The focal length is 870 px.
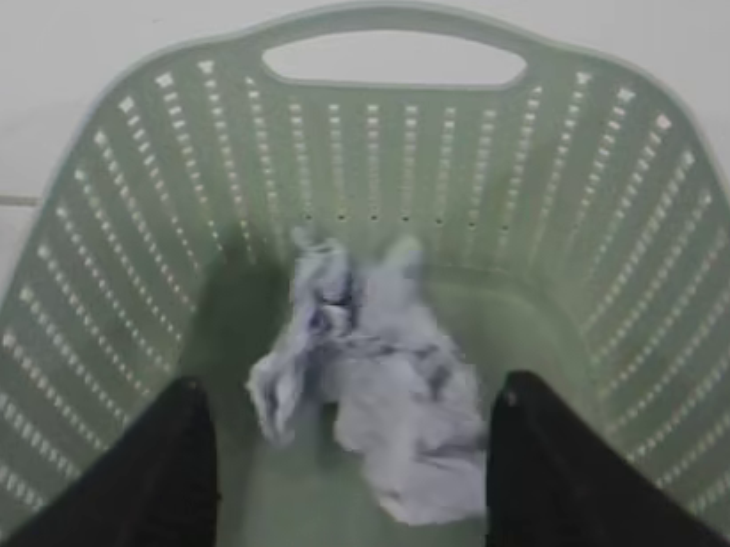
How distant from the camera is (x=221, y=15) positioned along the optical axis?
0.360m

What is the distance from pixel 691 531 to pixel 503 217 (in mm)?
187

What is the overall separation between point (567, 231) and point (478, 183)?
0.029m

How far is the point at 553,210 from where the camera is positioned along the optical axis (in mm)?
254

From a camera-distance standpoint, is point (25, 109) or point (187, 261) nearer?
point (187, 261)

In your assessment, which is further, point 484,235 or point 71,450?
point 484,235

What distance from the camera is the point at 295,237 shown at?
0.904 feet

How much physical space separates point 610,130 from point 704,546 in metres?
0.162

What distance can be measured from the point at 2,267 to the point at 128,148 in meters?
0.102

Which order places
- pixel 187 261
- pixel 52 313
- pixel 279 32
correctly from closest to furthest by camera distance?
1. pixel 52 313
2. pixel 279 32
3. pixel 187 261

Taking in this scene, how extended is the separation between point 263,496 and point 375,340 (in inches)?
2.35

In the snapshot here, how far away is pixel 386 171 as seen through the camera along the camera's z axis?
255mm

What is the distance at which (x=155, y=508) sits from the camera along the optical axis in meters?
0.089

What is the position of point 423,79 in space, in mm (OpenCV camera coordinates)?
(23, -76, 337)

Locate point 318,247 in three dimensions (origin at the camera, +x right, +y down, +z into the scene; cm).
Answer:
(-1.5, -0.8, 27.8)

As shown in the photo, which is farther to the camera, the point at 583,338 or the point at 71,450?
the point at 583,338

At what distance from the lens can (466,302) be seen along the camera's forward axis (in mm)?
281

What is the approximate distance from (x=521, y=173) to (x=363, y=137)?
0.046 m

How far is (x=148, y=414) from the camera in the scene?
4.14 inches

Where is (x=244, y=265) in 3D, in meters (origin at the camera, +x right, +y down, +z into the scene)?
(-0.038, -0.003, 0.277)

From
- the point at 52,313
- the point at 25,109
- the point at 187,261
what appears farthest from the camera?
the point at 25,109

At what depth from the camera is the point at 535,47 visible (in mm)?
219

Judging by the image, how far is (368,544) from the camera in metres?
0.240
